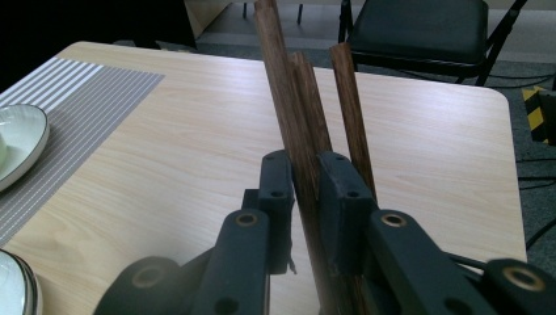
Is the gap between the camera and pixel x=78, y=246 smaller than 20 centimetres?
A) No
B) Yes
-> A
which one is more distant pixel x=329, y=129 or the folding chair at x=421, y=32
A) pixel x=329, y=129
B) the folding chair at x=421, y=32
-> B
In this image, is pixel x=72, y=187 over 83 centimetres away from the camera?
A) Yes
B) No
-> B
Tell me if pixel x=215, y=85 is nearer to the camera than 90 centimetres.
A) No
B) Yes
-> B
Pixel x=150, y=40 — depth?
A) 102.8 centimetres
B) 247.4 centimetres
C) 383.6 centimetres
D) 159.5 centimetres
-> D
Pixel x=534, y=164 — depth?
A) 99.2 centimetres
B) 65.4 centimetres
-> A
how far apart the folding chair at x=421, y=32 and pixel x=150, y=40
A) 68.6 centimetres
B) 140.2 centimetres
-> B
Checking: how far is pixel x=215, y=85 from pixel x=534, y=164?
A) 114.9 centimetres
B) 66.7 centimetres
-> A
